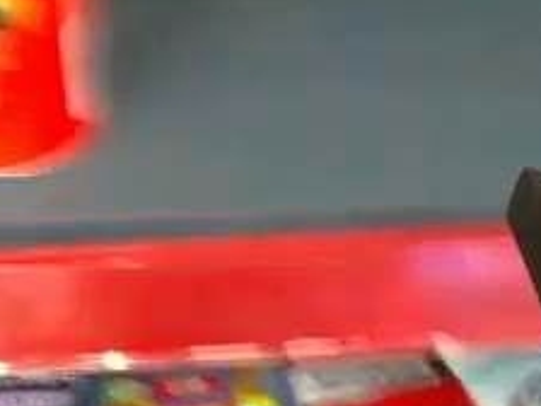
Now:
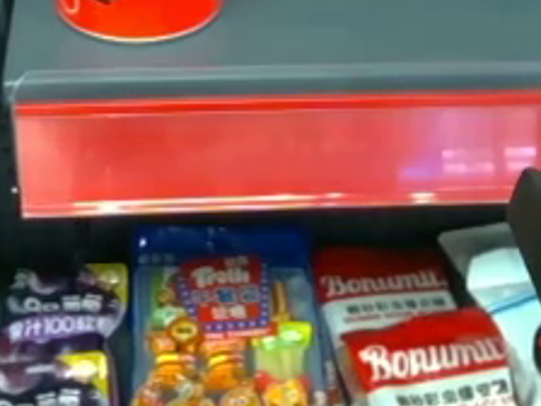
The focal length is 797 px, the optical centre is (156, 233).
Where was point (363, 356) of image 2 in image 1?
out of view
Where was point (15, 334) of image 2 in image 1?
out of view
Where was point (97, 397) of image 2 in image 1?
out of view
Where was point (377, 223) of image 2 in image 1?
hidden
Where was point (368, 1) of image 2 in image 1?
[257, 112]
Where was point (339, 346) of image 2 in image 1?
out of view
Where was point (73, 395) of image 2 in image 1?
out of view
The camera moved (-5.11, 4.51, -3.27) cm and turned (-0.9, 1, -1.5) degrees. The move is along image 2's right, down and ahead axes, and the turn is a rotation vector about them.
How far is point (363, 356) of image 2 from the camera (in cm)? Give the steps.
In image 1: out of view, so can't triangulate
Estimated depth ≈ 63.4 cm
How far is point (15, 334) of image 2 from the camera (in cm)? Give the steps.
In image 1: out of view, so can't triangulate
Estimated depth ≈ 67.4 cm
